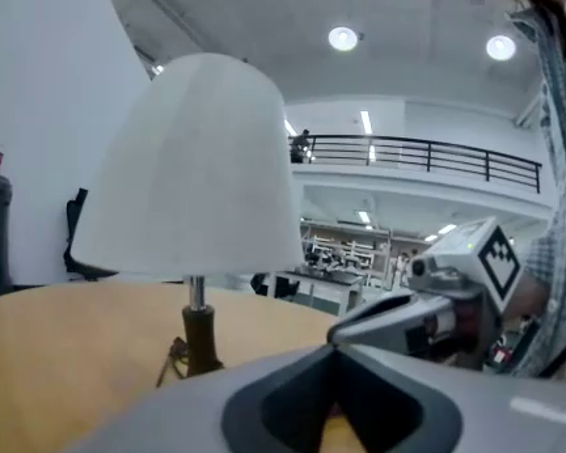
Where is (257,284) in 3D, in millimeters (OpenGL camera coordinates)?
(-307, -663, -2230)

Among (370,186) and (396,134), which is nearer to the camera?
(370,186)

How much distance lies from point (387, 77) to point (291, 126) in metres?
3.730

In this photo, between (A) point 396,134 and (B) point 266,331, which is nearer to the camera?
(B) point 266,331

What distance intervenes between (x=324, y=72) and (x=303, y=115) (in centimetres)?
183.9

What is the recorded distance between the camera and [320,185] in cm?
407.6

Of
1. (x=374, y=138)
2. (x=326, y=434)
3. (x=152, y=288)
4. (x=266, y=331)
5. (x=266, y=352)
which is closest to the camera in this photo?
(x=326, y=434)

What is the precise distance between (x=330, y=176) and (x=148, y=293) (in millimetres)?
3890

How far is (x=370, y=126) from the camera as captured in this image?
18.121 ft

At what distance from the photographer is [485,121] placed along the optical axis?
2.622m

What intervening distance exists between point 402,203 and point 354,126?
3299 millimetres

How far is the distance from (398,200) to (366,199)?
0.788 m

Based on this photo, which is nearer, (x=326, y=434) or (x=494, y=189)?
(x=326, y=434)

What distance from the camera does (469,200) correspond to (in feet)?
8.395

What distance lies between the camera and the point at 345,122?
5767 mm

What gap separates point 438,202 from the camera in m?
3.219

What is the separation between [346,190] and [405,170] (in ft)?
4.534

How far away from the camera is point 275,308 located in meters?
0.660

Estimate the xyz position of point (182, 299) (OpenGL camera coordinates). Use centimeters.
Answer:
(-31.4, -21.3, -56.8)

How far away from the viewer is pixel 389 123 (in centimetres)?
505.7

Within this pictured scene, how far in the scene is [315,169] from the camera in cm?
405.1

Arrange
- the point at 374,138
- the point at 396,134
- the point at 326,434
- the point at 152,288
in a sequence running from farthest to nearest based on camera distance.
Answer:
1. the point at 396,134
2. the point at 374,138
3. the point at 152,288
4. the point at 326,434

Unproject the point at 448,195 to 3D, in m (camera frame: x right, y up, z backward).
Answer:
(2.925, 0.649, -2.778)
